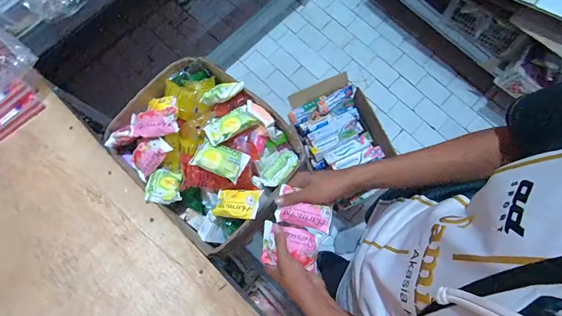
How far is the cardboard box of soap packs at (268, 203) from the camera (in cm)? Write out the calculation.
Endpoints: (142, 87), (270, 217)
Physical size ≈ 39.5 cm
Apparent size = √((270 - 142)² + (217 - 87)²) = 182 px
Focal length ≈ 320 px
Depth = focal length × physical size / apparent size = 320 × 39.5 / 182 = 69.5 cm
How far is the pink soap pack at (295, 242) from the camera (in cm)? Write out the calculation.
Endpoints: (262, 242), (317, 251)
Physical size ≈ 9.3 cm
Apparent size = √((317 - 262)² + (251 - 242)²) = 56 px
Depth = focal length × physical size / apparent size = 320 × 9.3 / 56 = 53.1 cm
